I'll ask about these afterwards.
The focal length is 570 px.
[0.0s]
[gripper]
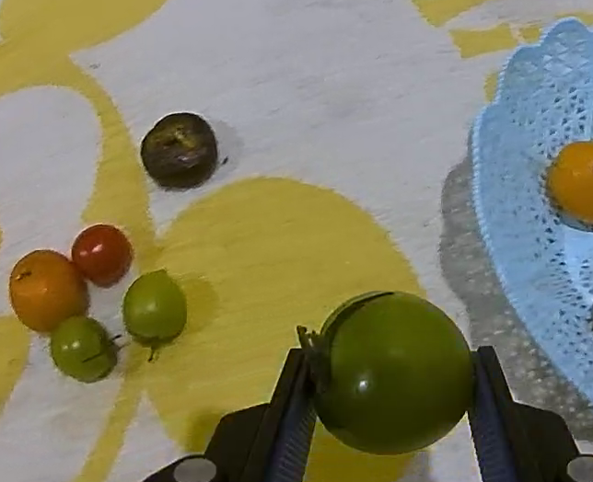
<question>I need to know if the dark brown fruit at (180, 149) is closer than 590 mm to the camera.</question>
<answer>yes</answer>
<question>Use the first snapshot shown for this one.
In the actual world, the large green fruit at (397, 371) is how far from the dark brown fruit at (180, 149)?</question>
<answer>about 196 mm</answer>
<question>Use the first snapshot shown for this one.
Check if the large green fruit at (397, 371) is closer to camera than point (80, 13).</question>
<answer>yes</answer>
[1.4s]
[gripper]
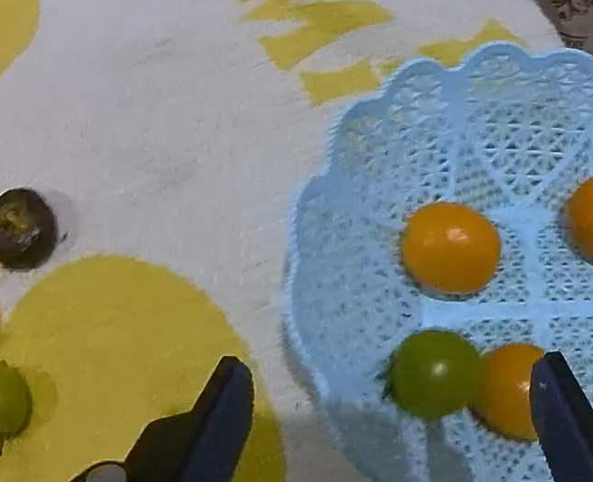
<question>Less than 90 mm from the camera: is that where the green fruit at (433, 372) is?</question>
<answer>no</answer>
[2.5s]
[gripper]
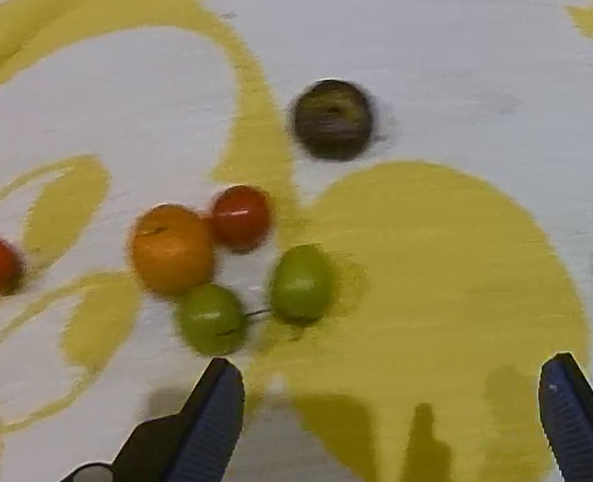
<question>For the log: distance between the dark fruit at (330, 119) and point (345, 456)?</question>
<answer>about 145 mm</answer>
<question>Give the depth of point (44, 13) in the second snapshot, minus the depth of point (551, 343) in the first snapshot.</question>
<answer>140 mm</answer>
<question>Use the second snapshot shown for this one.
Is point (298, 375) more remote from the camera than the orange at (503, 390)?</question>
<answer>yes</answer>
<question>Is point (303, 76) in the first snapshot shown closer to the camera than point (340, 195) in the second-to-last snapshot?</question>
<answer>no</answer>
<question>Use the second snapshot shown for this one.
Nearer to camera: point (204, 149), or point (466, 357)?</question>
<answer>point (466, 357)</answer>
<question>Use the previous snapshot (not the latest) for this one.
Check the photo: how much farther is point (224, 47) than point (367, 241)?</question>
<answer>about 71 mm</answer>
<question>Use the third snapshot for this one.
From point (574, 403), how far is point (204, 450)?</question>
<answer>about 69 mm</answer>
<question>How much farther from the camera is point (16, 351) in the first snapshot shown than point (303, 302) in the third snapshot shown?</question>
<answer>37 mm</answer>
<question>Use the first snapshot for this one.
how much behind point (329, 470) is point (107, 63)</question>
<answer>about 102 mm</answer>
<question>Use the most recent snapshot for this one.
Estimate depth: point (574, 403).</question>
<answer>about 92 mm</answer>
